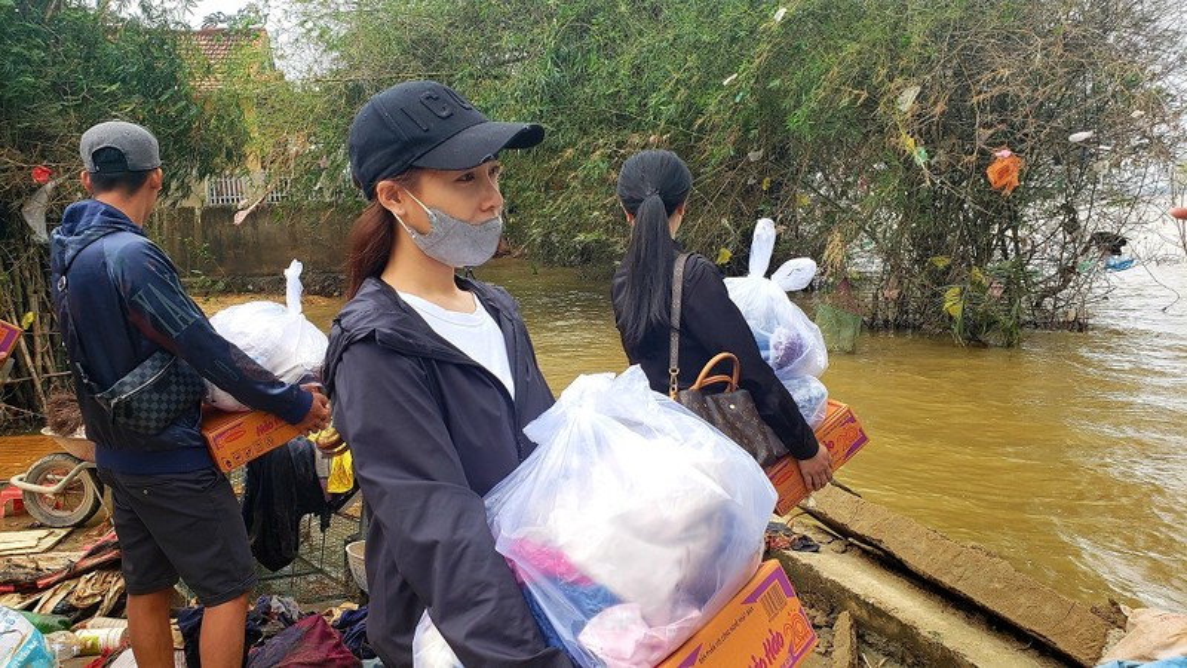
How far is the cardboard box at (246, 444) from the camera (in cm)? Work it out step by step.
Endpoints: (202, 434), (303, 434)
Physical size ≈ 32.9 cm
Apparent size = 303 - 202 = 101 px
Focal length ≈ 870 px
Distance = focal length * physical size / apparent size = 870 * 32.9 / 101 = 283.4 cm
